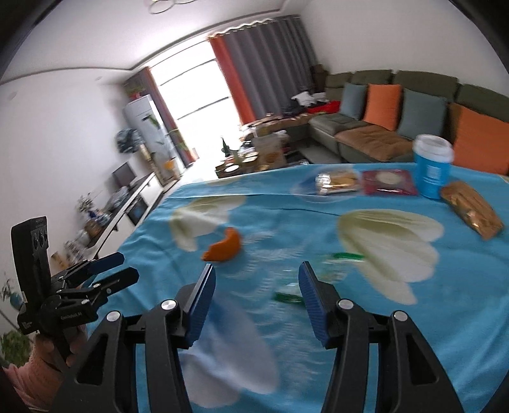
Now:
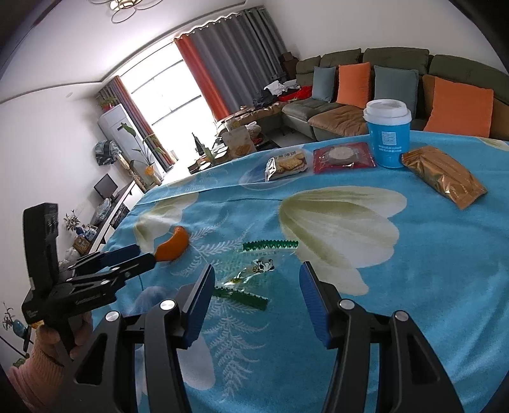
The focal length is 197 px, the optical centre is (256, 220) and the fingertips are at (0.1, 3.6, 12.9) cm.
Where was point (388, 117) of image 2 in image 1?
[435, 154]
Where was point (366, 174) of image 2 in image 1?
[410, 201]
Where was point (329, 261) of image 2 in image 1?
[386, 275]
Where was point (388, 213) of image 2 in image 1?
[430, 238]
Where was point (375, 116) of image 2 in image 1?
[424, 150]
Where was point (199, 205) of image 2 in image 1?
[249, 209]
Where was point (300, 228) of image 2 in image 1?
[358, 243]
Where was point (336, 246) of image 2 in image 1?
[391, 262]
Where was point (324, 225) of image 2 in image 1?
[379, 243]
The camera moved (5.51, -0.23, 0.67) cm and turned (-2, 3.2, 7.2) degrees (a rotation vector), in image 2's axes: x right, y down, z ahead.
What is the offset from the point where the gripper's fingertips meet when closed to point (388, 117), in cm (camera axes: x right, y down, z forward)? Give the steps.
In image 1: (435, 154)
Lens distortion: too large to triangulate
Estimated depth ≈ 14.6 cm
Right of the camera ≈ 13.4 cm
Down from the camera ≈ -10.5 cm
From the fingertips = (right, down, depth) - fingertips = (13.4, -10.5, 14.6) - (0.1, 3.6, 12.9) = (13.3, -14.1, 1.7) cm
If I closed now, would that point be between the fingertips? no
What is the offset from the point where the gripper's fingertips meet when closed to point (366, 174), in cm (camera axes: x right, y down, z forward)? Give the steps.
In image 1: (410, 201)
Lens distortion: too large to triangulate
Estimated depth ≈ 19.2 cm
Right of the camera ≈ 12.3 cm
Down from the camera ≈ -5.2 cm
From the fingertips = (right, down, depth) - fingertips = (12.3, -5.2, 19.2) - (0.1, 3.6, 12.9) = (12.2, -8.8, 6.3) cm
If I closed now, would that point be between the fingertips? no
